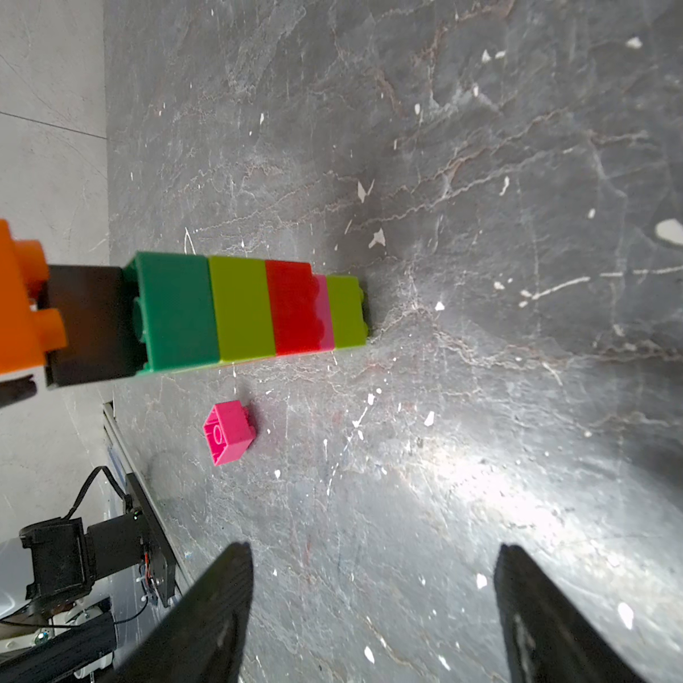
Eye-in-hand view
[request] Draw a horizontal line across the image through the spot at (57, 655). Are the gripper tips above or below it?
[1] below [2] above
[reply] 2
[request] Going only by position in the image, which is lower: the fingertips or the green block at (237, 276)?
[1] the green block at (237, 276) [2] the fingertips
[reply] 2
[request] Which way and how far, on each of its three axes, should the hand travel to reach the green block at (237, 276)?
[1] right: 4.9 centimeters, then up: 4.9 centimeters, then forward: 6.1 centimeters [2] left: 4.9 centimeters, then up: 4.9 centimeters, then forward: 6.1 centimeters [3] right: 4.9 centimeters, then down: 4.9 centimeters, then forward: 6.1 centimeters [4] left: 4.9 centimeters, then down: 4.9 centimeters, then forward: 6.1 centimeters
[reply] 2
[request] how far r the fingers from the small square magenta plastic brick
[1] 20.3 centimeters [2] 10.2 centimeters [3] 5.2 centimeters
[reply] 1
